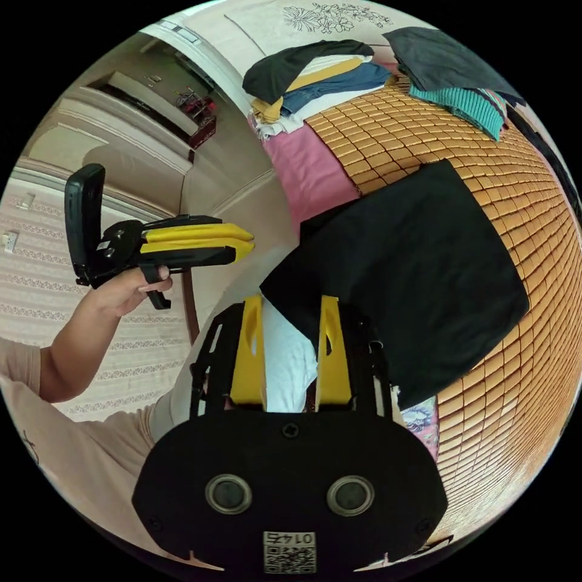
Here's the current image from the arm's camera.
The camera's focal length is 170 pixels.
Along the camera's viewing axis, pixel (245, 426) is 43mm out.
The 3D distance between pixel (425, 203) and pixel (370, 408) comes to 189mm.
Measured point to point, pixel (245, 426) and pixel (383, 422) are 45mm apart.
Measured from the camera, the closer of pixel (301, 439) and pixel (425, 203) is pixel (301, 439).
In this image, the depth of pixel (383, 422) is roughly 43mm.
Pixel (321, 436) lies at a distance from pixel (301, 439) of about 6mm.
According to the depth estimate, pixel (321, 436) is 41mm from the camera.
